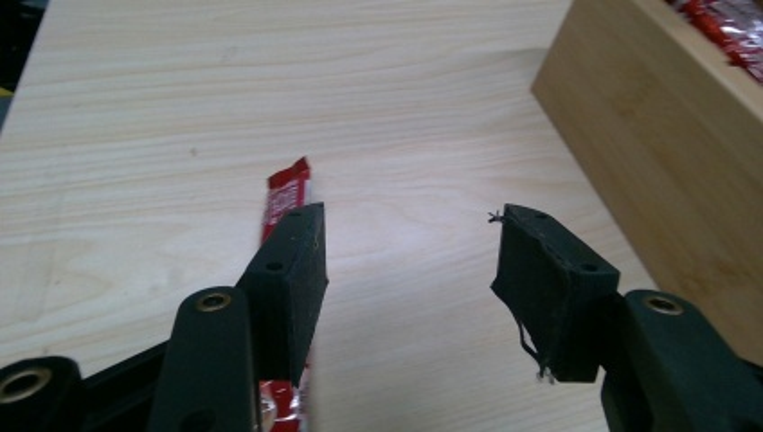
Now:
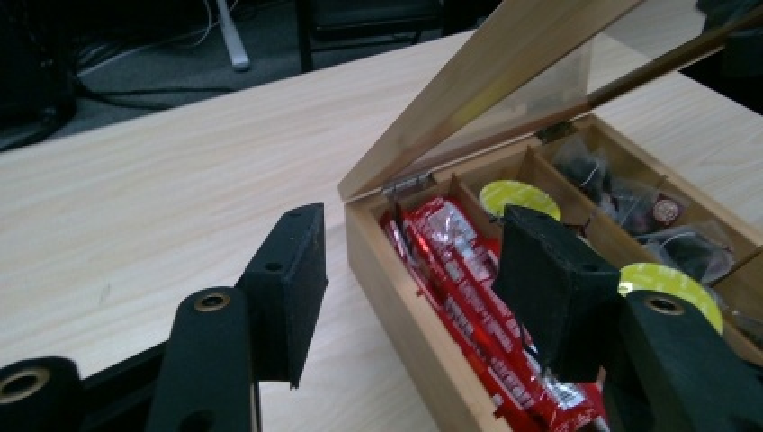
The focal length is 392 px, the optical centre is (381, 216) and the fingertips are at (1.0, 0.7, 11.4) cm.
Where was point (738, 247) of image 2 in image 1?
out of view
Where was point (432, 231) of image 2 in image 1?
[722, 17]
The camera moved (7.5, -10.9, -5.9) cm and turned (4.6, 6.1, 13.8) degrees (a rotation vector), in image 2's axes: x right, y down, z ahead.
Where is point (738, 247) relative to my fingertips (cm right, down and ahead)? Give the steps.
In image 1: out of view, so can't triangulate
Depth ~ 25.2 cm
Right of the camera ~ 23.2 cm
Down from the camera ~ 2.0 cm
From the fingertips = (right, down, depth) - fingertips = (23.2, 2.0, 25.2) - (1.0, 0.7, 11.4) = (22.2, 1.3, 13.8) cm
If I closed now, would that point be between the fingertips? no
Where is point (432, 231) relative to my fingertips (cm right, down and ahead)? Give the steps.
In image 1: (722, 17)
Lens distortion: small
Corrected for the turn = (722, 17) rotated by (-4.6, -6.1, -13.8) degrees = (598, 6)
Disparity in y = 6 - 231 = -225 px
Pixels from centre = 6 - 216 = -210 px
Depth = (focal length * move down - pixels from centre * move ahead) / disparity = (392 * (-10.9) - (-210) * (-5.9)) / (-225) = (-4272.8 - 1239) / (-225) = -5511.8 / (-225) = 24.5 cm
Right of the camera = (x - centre x) * depth / focal length = (432 - 381) * 24.5 / 392 = 3.2 cm
Down from the camera = (y - centre y) * depth / focal length = (231 - 216) * 24.5 / 392 = 0.9 cm
From the fingertips = (right, down, depth) - fingertips = (3.2, 0.9, 24.5) - (1.0, 0.7, 11.4) = (2.2, 0.2, 13.1) cm
If I closed now, would that point be between the fingertips? no
